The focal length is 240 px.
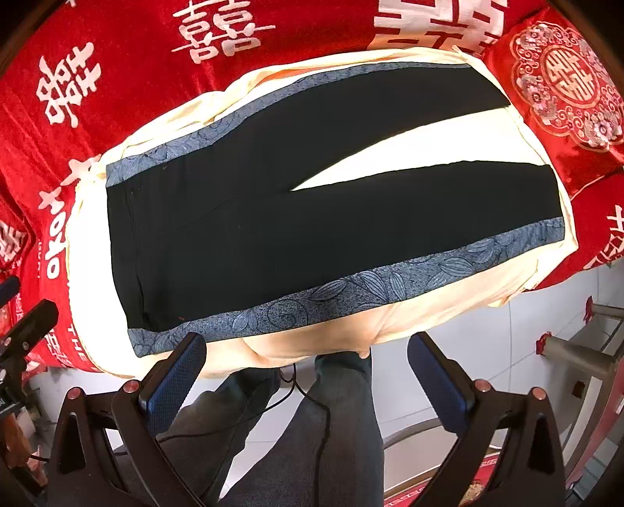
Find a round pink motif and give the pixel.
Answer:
[566,82]

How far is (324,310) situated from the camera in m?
0.30

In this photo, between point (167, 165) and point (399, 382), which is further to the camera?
point (399, 382)

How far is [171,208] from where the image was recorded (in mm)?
329

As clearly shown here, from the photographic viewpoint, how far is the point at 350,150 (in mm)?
308

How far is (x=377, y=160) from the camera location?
0.30m

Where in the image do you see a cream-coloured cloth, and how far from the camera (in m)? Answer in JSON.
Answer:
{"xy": [429, 129], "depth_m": 0.300}

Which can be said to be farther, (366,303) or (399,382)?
(399,382)

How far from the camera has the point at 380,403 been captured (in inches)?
31.13

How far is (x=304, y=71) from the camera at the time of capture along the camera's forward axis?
33.8 centimetres

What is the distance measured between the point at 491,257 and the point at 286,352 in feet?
1.13

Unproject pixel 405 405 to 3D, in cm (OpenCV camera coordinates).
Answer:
(39.3, 56.0, 78.0)

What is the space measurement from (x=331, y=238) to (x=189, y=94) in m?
0.40

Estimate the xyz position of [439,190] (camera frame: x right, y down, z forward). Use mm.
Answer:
(184, -104, 285)

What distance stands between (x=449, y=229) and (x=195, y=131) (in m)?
0.45

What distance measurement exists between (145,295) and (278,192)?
0.27 meters

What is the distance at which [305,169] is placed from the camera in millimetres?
312

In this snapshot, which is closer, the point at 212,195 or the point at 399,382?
the point at 212,195

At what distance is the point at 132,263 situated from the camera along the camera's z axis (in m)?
0.33
